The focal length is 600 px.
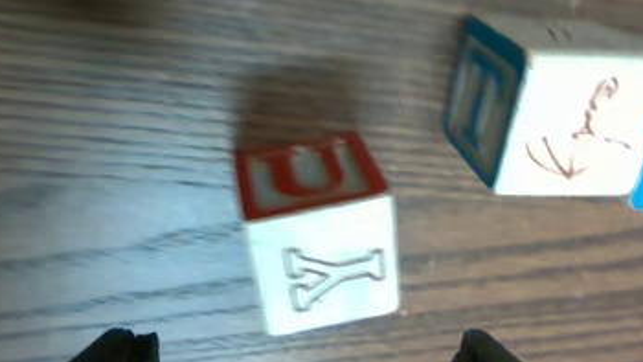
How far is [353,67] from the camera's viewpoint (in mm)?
135

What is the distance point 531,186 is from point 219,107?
2.69 inches

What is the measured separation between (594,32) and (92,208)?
0.119 metres

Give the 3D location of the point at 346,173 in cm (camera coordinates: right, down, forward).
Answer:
(0.5, -0.2, 12.9)

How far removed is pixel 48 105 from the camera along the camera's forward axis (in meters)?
0.126

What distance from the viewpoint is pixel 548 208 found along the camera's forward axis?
0.166 m

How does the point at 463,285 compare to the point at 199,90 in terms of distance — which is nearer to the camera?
the point at 199,90

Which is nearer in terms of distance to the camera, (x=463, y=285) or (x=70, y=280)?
(x=70, y=280)

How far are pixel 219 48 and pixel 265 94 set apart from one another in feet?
0.049

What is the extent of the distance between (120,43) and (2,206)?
0.164 ft

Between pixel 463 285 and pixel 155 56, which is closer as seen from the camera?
pixel 155 56

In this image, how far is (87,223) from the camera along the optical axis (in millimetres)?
143

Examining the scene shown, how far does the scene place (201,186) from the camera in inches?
5.64

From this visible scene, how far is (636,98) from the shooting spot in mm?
116

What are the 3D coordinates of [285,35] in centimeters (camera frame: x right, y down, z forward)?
(-0.8, -3.2, 12.9)

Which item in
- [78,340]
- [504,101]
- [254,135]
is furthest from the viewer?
[78,340]

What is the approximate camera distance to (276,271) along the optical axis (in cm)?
12.4

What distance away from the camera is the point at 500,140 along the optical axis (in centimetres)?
12.0

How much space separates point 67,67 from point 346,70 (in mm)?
61

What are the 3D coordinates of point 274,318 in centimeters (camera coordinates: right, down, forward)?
(-1.0, 3.0, 13.0)

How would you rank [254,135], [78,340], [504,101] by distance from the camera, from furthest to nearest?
[78,340]
[254,135]
[504,101]

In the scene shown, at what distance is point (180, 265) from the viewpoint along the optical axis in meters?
0.154

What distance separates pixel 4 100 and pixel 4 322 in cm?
6.3
